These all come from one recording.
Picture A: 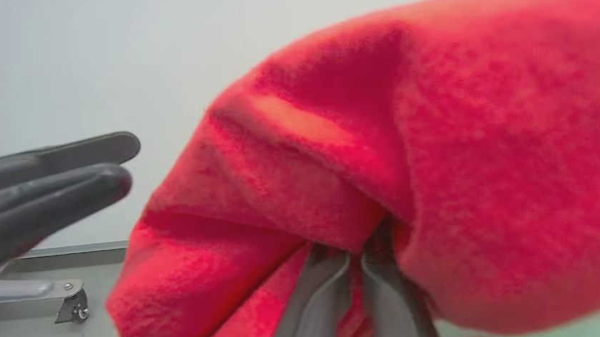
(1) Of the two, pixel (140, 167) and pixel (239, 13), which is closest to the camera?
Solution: pixel (239, 13)
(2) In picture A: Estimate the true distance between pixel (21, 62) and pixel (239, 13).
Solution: 14.9in
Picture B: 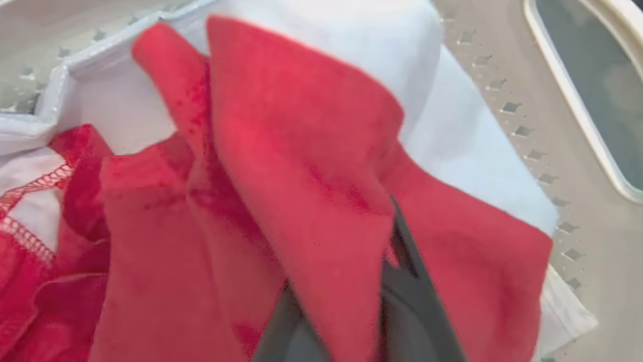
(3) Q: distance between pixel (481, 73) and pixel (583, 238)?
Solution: 3.5in
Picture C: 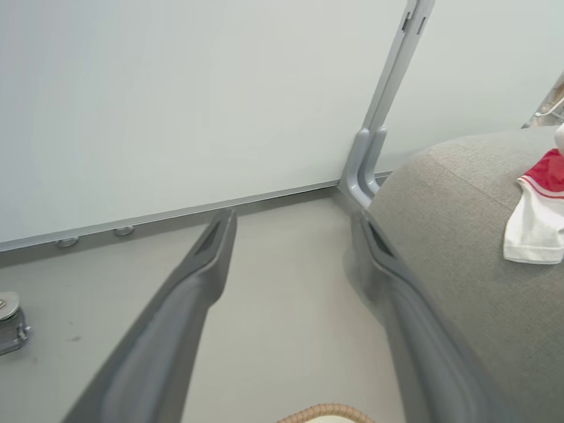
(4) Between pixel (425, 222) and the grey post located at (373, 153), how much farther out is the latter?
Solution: 14.1in
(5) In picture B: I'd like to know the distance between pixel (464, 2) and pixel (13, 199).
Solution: 7.3in
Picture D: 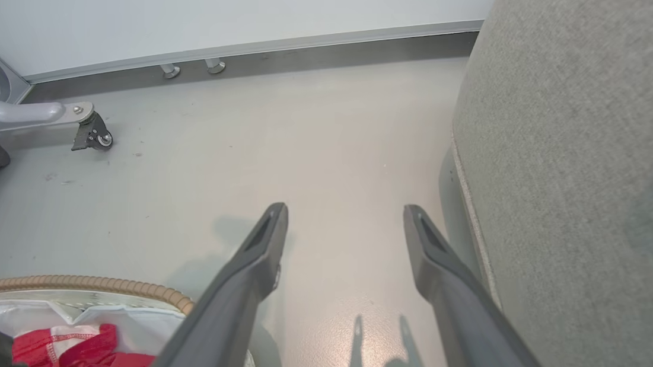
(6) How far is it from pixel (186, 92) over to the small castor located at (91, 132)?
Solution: 7.3in
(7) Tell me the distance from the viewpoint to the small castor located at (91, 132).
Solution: 19.8in
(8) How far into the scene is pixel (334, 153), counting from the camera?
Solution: 18.3in
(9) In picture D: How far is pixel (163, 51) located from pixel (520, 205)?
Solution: 24.0in
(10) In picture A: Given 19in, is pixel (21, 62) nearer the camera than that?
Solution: nope
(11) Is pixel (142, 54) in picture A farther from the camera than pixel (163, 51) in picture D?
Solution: yep
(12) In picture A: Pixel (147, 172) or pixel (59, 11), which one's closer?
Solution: pixel (59, 11)
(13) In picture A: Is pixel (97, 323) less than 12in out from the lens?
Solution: nope
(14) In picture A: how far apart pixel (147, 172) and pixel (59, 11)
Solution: 12.0in
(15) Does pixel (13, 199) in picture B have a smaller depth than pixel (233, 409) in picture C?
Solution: yep
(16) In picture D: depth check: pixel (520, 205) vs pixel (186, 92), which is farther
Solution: pixel (186, 92)
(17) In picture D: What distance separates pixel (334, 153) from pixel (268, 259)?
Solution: 15.3in
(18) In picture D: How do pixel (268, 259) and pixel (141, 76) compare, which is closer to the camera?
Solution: pixel (268, 259)
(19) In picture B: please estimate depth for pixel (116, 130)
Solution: 7.4in
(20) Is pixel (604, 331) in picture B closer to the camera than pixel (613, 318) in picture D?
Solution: nope
